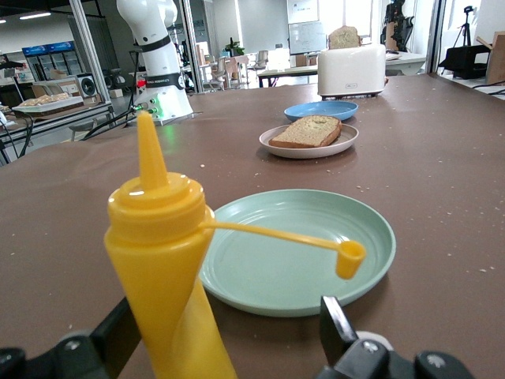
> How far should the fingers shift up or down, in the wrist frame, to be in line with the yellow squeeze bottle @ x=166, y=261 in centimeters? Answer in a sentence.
In the end effector frame, the vertical misalignment between the approach axis and the yellow squeeze bottle @ x=166, y=261 is 4.3 cm up.
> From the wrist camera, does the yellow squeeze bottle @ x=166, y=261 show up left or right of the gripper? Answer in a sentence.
To center on the yellow squeeze bottle @ x=166, y=261, the arm must translate left.
